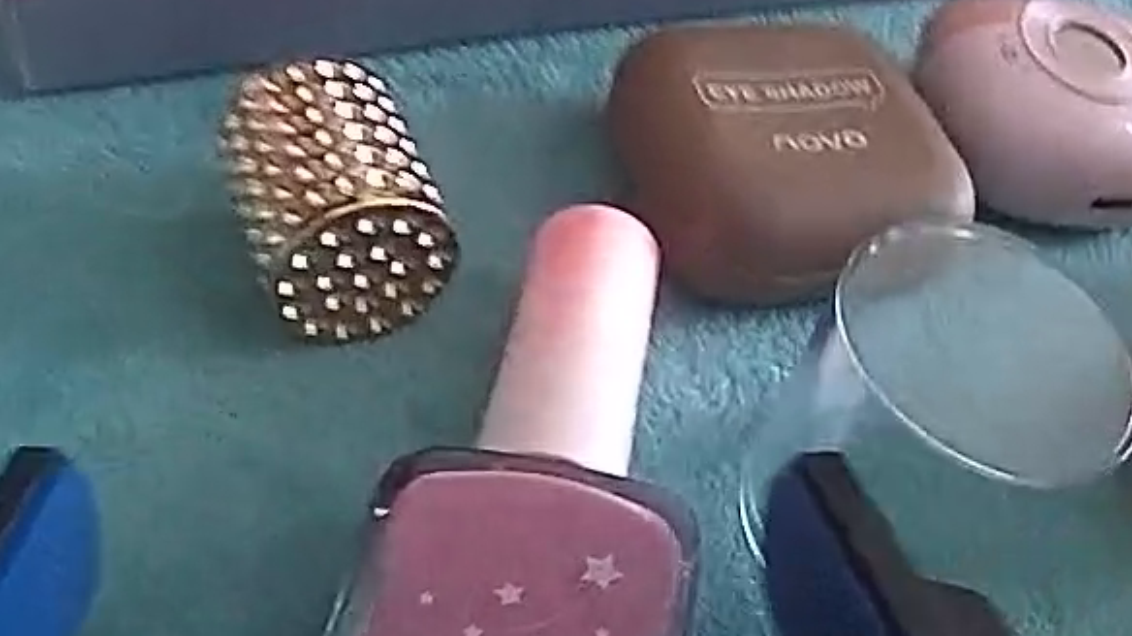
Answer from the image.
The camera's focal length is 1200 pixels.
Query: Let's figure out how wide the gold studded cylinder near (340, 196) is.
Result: 2.4 cm.
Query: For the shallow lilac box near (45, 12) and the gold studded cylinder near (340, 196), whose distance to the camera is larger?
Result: The shallow lilac box.
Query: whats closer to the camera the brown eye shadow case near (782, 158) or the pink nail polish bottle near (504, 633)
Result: The pink nail polish bottle.
